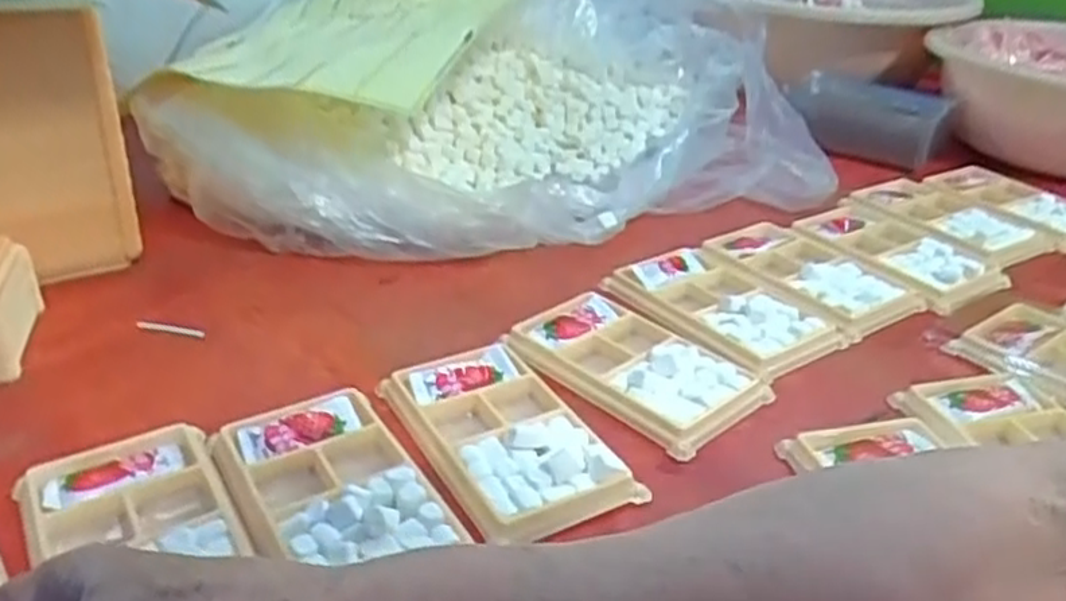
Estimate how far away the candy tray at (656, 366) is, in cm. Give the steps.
Edges: (506, 336), (774, 399)
True size ≈ 15.1 cm
Size in the image = sqrt((774 - 506)^2 + (399 - 336)^2) = 275 px
Focal length ≈ 870 px
Depth = focal length * true size / size in the image = 870 * 15.1 / 275 = 47.8 cm
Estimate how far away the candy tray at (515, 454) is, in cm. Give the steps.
Edges: (377, 388), (651, 497)
True size ≈ 14.3 cm
Size in the image = sqrt((651 - 377)^2 + (497 - 388)^2) = 295 px
Depth = focal length * true size / size in the image = 870 * 14.3 / 295 = 42.2 cm
